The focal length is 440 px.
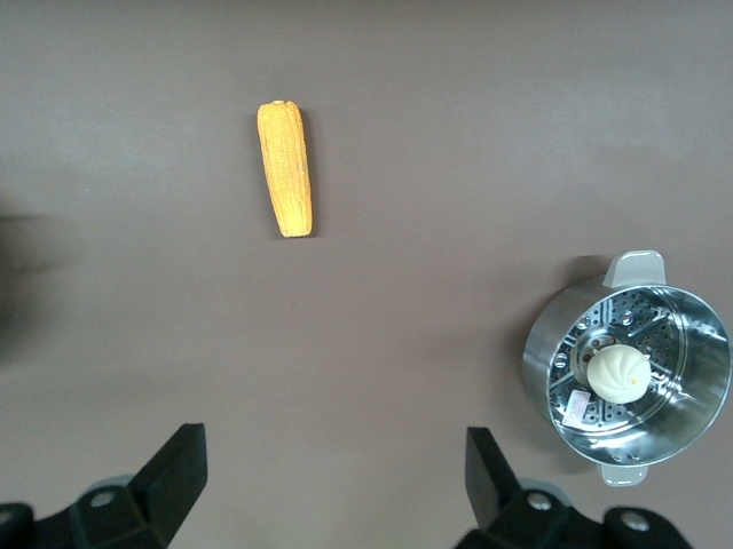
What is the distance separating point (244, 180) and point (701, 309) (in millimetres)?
578

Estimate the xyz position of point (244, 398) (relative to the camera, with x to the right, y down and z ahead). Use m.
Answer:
(-0.169, 0.166, 0.598)

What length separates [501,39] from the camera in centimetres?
53.2

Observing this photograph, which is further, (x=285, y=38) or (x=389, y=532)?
(x=389, y=532)

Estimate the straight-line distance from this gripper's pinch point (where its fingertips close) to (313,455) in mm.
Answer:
500

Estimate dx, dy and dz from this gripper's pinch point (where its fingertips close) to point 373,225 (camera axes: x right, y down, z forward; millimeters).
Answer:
(16, -124, 401)

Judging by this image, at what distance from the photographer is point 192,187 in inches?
21.36

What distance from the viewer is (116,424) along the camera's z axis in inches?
23.39

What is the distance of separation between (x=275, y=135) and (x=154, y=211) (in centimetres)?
18.6

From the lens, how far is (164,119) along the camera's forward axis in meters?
0.53

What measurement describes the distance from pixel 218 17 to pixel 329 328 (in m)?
0.40

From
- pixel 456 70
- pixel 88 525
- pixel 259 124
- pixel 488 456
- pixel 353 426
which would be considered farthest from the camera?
pixel 353 426

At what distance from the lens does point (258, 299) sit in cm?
57.4

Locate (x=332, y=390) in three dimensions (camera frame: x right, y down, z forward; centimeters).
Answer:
(-5.0, 15.6, 60.4)

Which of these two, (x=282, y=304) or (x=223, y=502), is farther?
(x=223, y=502)

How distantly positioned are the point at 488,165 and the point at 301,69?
0.26 meters

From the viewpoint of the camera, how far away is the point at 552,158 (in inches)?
22.13

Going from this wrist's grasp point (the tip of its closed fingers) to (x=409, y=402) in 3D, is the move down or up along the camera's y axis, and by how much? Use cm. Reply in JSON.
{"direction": "down", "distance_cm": 11.5}

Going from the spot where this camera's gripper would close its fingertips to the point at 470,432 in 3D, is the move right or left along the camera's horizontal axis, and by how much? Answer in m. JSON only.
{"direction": "right", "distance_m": 0.043}

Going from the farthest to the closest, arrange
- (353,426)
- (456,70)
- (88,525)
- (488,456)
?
1. (353,426)
2. (456,70)
3. (488,456)
4. (88,525)

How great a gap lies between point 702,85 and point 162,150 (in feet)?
2.23

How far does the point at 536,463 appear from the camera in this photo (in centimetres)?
64.4

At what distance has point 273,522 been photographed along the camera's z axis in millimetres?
636

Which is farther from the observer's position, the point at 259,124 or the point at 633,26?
the point at 633,26

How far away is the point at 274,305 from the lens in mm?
577

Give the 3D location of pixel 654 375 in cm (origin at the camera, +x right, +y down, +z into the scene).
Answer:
(39.9, 13.9, 61.4)

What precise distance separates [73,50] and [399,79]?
37.8 cm
